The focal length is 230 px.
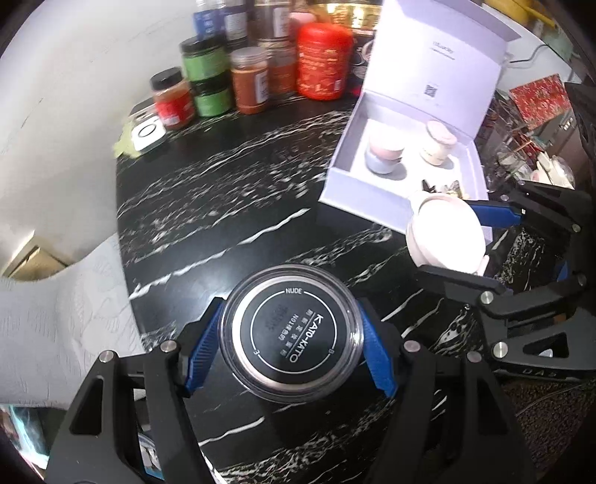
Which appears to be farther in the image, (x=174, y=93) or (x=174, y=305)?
(x=174, y=93)

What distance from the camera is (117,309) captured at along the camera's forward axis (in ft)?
1.601

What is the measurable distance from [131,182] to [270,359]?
1.228 feet

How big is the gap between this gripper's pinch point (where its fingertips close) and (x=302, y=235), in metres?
0.151

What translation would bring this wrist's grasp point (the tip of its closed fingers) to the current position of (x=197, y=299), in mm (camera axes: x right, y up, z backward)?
(-106, -33, -106)

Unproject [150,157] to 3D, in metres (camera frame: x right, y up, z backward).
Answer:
(-0.251, 0.147, -0.334)

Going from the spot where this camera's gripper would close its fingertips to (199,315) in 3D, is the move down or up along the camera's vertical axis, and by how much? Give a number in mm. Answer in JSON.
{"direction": "down", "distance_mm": 49}

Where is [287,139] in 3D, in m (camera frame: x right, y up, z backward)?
(-0.007, 0.164, -0.350)

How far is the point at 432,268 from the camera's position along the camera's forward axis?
0.436ft

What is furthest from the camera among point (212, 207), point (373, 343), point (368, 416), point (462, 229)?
point (212, 207)

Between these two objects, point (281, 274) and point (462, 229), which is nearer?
point (281, 274)

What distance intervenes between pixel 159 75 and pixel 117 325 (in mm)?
617

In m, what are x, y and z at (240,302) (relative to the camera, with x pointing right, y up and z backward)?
(-0.022, -0.027, -0.097)

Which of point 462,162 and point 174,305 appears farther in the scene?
point 462,162

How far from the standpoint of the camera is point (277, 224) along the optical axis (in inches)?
11.05

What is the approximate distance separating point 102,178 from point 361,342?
72.6 centimetres

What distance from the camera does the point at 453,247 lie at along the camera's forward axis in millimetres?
138

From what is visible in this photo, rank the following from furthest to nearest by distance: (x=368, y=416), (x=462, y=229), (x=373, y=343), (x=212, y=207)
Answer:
(x=212, y=207), (x=368, y=416), (x=462, y=229), (x=373, y=343)

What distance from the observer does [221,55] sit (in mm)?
282

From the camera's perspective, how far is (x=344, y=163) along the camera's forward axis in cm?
31.7

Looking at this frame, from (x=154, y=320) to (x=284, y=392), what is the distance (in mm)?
214

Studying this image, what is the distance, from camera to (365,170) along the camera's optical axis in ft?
1.052

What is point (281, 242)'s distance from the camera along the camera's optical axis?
271 millimetres

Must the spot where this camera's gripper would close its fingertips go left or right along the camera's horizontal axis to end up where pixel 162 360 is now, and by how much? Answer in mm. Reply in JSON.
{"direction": "left", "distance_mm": 45}

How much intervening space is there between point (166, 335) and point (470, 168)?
0.524m

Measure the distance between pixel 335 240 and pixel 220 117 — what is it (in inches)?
12.66

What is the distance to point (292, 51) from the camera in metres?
0.328
